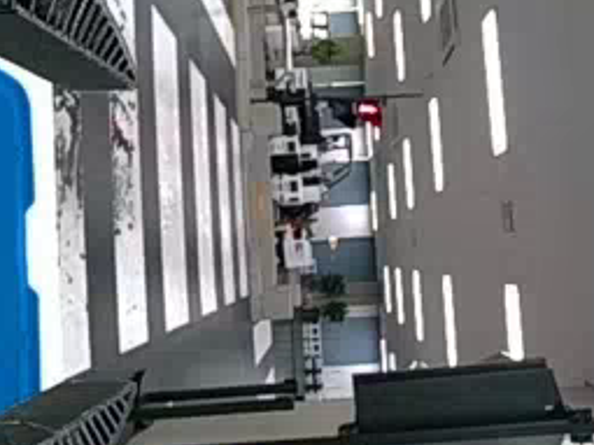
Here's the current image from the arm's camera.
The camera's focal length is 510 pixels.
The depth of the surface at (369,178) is 35.2 feet.
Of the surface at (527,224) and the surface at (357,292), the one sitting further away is the surface at (357,292).
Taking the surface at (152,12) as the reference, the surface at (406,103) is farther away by 14.0 feet.
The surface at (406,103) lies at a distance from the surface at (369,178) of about 9.8 feet.
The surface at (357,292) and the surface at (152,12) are 25.6 feet apart.
